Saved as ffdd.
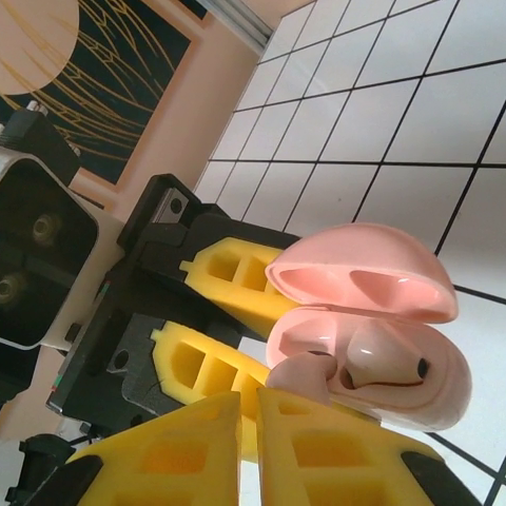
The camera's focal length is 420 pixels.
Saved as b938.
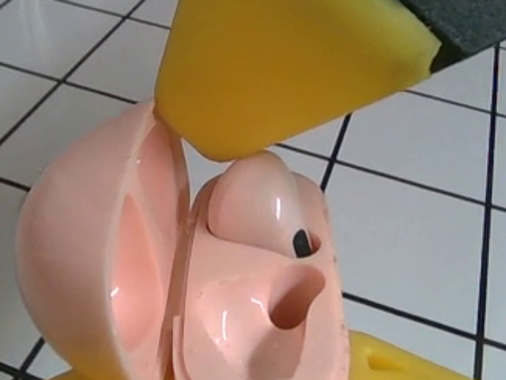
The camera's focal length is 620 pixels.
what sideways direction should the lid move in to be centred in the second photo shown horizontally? right
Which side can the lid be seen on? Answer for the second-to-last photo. right
